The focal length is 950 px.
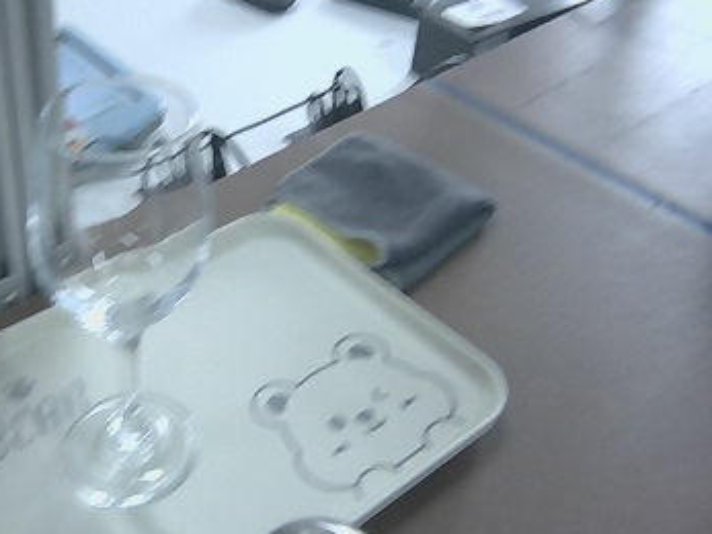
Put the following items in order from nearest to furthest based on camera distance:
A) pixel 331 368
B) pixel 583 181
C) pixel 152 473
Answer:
pixel 152 473, pixel 331 368, pixel 583 181

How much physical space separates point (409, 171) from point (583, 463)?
0.813 ft

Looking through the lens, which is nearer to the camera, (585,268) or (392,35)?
(585,268)

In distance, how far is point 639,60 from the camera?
0.805 m

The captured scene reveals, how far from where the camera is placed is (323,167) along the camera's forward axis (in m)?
0.662

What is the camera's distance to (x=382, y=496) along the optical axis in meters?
0.455

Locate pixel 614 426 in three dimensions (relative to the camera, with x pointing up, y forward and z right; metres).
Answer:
(-0.080, 0.501, 0.130)

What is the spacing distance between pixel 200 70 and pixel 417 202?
68.3cm

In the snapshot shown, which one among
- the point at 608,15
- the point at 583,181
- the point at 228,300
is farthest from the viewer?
the point at 608,15

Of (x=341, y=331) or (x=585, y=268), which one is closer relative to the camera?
(x=341, y=331)

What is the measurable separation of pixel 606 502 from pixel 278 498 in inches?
6.09

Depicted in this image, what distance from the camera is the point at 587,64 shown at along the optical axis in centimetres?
79.5

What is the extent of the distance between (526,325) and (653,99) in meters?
0.291

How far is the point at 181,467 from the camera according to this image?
1.500ft

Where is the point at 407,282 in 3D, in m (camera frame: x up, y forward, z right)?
(-0.009, 0.577, 0.030)

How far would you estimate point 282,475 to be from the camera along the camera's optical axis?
1.524ft

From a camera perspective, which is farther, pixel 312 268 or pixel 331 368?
pixel 312 268

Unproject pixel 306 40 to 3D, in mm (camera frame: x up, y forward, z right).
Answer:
(310, 1300, -67)

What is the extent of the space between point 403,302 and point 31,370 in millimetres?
212

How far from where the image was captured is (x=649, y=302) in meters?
0.573

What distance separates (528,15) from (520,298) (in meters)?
0.606

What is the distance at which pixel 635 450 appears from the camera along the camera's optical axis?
49.1 cm

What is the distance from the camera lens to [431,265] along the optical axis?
590 mm
